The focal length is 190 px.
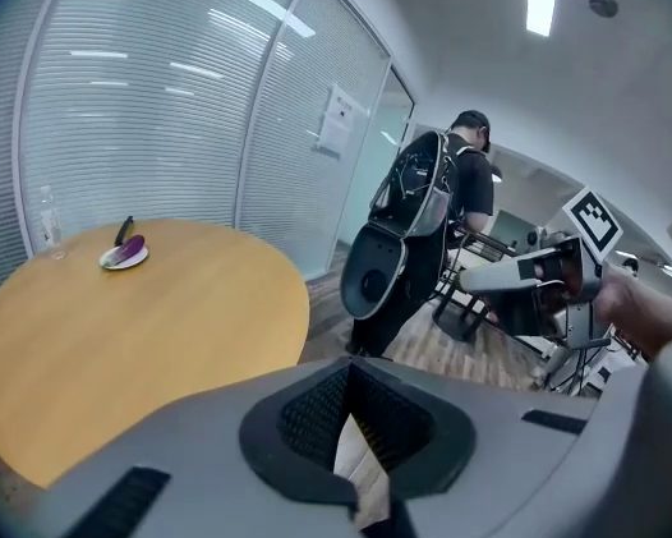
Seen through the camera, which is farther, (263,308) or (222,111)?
(222,111)

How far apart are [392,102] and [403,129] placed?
493 millimetres

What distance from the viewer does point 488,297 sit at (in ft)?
0.583

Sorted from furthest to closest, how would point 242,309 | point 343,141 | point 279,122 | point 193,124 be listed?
point 343,141 > point 279,122 > point 193,124 > point 242,309

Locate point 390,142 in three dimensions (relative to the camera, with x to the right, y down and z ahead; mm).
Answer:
(668, -1590, 2087)

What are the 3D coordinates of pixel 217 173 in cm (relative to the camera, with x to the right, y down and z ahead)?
(-65.3, -51.6, 90.4)

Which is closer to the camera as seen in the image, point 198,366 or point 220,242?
point 198,366

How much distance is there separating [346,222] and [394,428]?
7.253 feet

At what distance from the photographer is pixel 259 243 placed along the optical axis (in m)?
0.768

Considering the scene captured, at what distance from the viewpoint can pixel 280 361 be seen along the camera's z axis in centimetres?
35.8

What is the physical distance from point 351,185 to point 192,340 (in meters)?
1.920

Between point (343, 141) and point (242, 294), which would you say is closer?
point (242, 294)

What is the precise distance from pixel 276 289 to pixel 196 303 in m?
0.216

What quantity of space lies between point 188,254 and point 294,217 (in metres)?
1.012

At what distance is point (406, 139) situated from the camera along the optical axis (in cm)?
222.8

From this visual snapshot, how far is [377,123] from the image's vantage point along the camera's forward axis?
172.2cm

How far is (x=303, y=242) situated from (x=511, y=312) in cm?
166.2

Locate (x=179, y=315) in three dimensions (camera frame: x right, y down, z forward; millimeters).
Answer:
(-359, 108, 375)

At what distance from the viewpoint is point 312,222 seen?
1.692 metres

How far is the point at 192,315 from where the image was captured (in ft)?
1.272

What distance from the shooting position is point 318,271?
2.168m

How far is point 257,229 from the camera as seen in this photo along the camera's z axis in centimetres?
128.6

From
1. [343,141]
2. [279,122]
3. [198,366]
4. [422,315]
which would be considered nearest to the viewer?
[198,366]
